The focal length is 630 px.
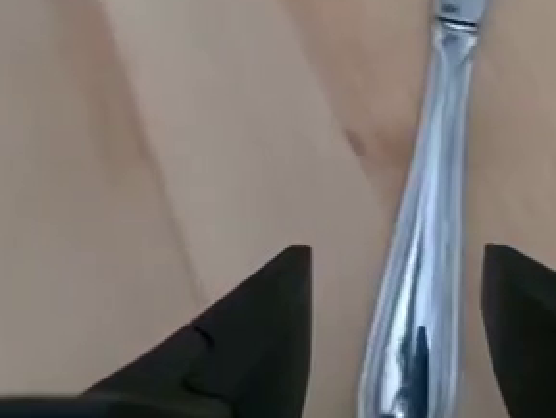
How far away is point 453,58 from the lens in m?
0.164

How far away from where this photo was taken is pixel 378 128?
0.159m

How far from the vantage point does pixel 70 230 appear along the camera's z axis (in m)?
0.151

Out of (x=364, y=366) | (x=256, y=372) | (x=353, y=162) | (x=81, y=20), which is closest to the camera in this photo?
(x=256, y=372)

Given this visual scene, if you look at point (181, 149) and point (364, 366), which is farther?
point (181, 149)

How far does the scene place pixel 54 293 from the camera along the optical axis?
5.71 inches

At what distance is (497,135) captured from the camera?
0.157 meters

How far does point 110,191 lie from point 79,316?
0.030 metres

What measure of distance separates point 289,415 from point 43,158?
0.101m

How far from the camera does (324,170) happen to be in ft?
0.508

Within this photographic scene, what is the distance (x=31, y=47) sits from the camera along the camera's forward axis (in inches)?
6.80

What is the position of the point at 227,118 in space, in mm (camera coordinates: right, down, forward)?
(-12, -23, 162)

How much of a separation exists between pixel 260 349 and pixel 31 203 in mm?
103

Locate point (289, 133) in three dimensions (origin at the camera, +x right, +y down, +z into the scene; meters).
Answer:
(0.003, -0.019, 0.160)

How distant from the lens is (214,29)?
17.4 cm

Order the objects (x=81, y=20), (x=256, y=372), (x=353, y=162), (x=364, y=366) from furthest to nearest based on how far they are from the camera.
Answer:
1. (x=81, y=20)
2. (x=353, y=162)
3. (x=364, y=366)
4. (x=256, y=372)

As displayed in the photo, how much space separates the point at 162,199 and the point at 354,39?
0.069 m

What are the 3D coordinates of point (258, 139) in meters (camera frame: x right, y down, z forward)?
(-0.004, -0.018, 0.159)

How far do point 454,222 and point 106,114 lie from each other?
9.2 centimetres

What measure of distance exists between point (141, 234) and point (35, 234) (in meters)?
0.024

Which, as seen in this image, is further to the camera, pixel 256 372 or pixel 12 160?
pixel 12 160

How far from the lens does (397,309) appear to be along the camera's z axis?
13.6cm
